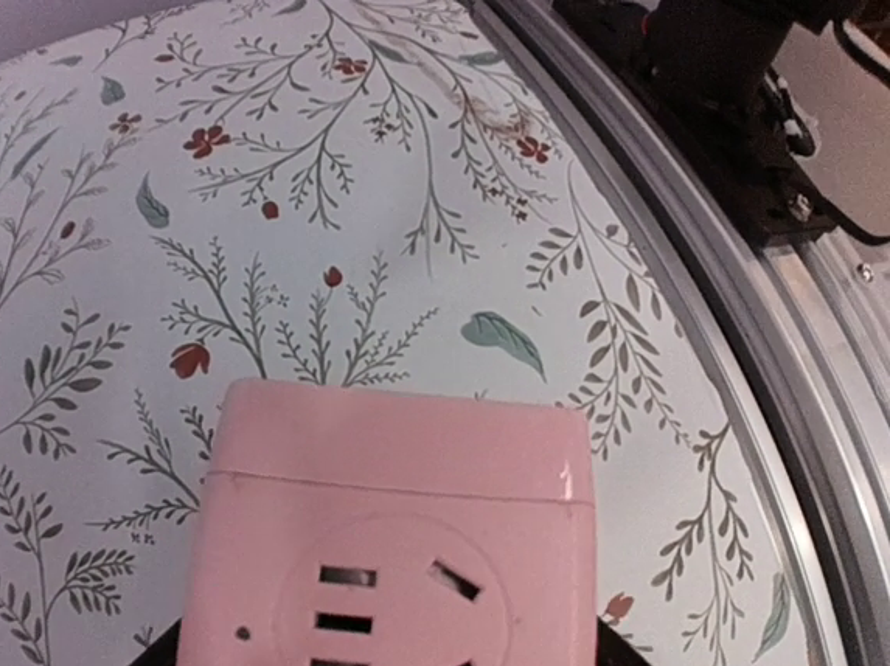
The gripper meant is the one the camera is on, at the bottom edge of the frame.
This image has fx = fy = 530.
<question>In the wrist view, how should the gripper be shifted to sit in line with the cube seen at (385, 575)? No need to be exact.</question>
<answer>1 mm left, then 34 mm up</answer>
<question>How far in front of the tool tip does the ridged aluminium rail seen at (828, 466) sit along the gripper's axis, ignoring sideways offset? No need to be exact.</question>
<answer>52 mm</answer>
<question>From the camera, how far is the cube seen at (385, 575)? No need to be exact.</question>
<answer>65 mm</answer>
